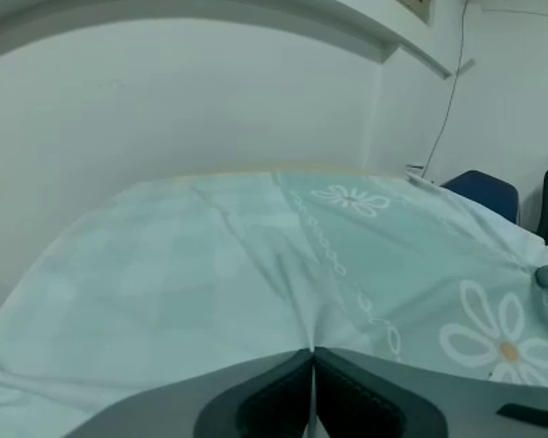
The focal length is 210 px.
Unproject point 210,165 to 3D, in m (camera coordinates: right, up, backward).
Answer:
(-0.290, 0.244, -0.950)

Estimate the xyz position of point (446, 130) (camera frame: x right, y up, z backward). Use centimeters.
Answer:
(126.9, 72.6, -124.1)

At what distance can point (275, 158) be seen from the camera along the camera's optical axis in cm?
107.0

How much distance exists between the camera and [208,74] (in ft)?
2.586

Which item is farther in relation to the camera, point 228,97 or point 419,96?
point 419,96

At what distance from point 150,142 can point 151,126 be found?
0.061m

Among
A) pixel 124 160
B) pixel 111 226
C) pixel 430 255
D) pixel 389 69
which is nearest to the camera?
pixel 430 255

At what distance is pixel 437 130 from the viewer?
1.299 metres

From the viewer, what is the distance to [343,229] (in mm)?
284

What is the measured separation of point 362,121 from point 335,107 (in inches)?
9.28

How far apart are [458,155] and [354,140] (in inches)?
33.91

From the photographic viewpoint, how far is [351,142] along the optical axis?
1217 millimetres

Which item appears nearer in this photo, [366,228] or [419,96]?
[366,228]

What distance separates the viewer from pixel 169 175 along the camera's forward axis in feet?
2.915

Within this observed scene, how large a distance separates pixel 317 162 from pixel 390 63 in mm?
782

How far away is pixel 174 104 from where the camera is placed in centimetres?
78.6

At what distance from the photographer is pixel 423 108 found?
1198mm
